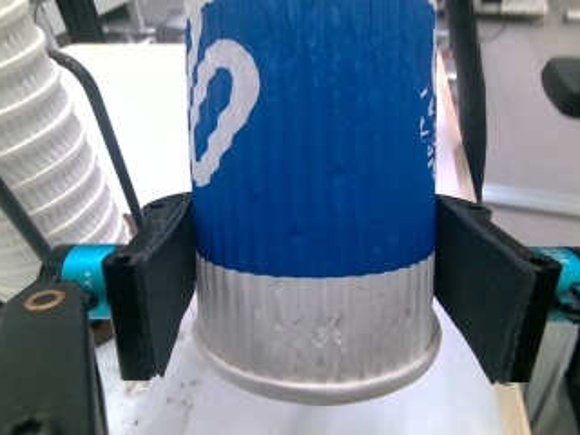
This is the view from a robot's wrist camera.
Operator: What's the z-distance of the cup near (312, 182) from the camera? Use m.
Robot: Roughly 0.078 m
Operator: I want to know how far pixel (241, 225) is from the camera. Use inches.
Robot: Roughly 3.2 in
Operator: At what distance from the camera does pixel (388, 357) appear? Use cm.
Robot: Roughly 8.6 cm
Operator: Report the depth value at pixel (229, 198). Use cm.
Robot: Roughly 8.2 cm
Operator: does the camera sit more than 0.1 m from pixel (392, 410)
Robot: Yes
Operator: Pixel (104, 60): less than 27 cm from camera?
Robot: No
